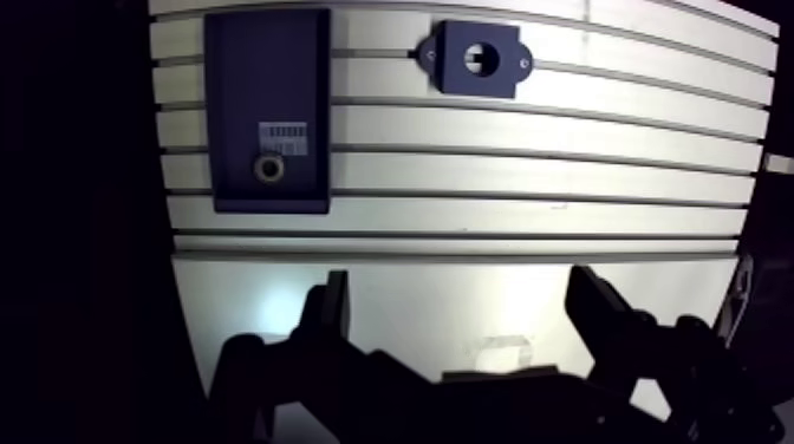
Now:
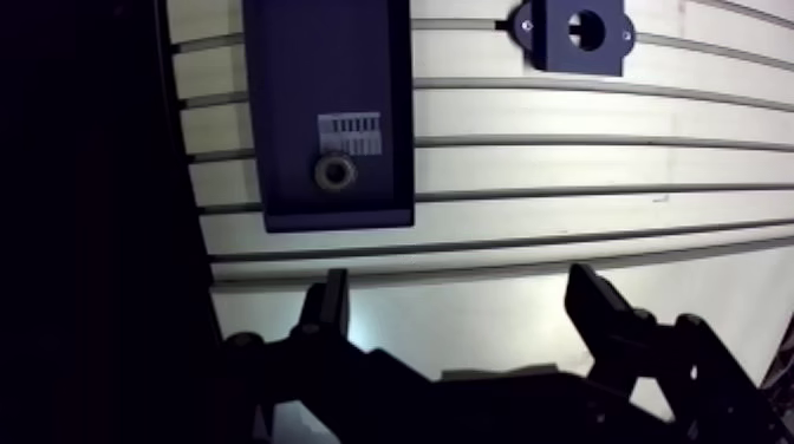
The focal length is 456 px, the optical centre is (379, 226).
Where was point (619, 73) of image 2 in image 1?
[512, 96]
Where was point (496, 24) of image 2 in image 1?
[408, 53]
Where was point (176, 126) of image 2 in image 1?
[152, 125]
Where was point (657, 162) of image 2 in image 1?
[556, 174]
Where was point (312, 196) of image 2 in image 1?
[251, 186]
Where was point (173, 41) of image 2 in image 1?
[153, 58]
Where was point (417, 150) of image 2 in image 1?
[335, 153]
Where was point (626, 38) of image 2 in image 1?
[525, 65]
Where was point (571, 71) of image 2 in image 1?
[466, 93]
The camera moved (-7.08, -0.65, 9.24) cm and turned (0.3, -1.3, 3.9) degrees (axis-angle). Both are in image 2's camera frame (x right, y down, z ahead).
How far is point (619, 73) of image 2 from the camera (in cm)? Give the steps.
Same point in image 1: (512, 96)
Lens distortion: too large to triangulate
Depth ≈ 33.0 cm
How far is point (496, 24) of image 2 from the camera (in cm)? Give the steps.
Same point in image 1: (408, 53)
Lens distortion: too large to triangulate
Depth ≈ 34.7 cm
